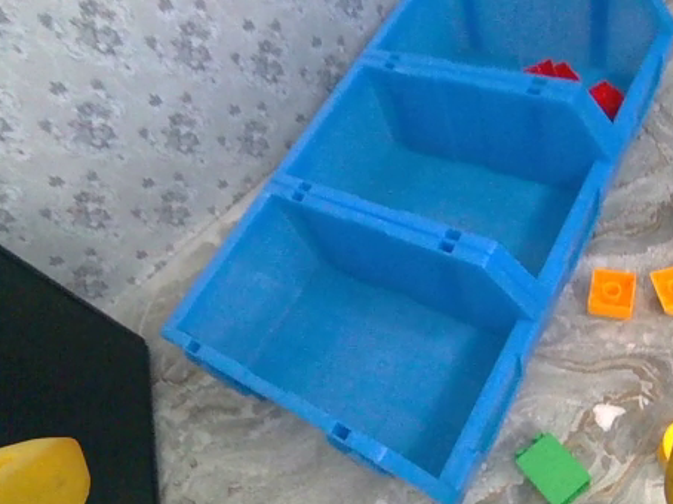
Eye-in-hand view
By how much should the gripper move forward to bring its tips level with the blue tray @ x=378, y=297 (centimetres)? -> approx. 38.8 cm
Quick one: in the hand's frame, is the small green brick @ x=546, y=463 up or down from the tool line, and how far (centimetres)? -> down by 22.3 cm
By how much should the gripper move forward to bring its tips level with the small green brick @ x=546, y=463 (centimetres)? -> approx. 22.0 cm
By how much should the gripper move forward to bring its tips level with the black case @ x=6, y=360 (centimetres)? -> approx. 23.9 cm
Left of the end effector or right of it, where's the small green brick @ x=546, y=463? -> right
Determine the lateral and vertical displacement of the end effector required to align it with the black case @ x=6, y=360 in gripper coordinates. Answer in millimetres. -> left by 240 mm, down by 158 mm
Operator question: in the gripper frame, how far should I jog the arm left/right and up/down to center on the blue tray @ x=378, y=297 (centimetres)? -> right by 0.7 cm, down by 19.3 cm
